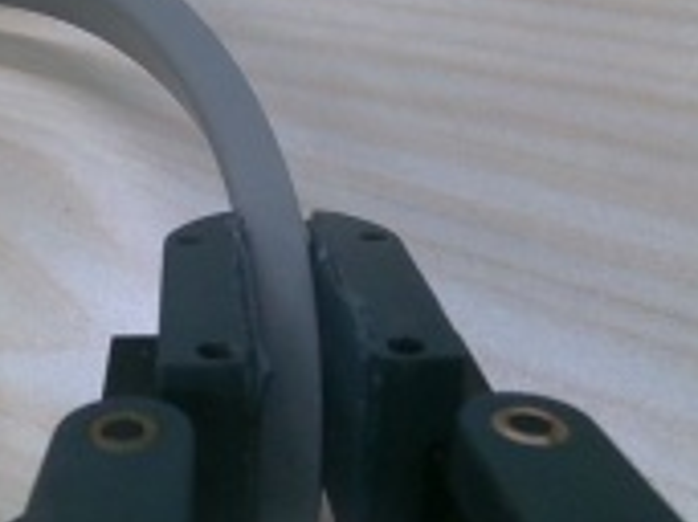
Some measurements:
As far as I can tell, the spot at column 630, row 413 is 13 cm from the camera.
The estimated depth of the spot at column 2, row 124 from the camera is 16 cm.
In camera coordinates, the spot at column 516, row 18 has a depth of 16 cm.
In camera coordinates, the spot at column 397, row 381 has a depth of 8 cm.
The segment joining the spot at column 397, row 381 and the spot at column 2, row 124 has a length of 12 cm.
In the real scene, the spot at column 459, row 148 and the spot at column 516, row 18 are separated by 3 cm, point to point.
The depth of the spot at column 459, row 148 is 15 cm.
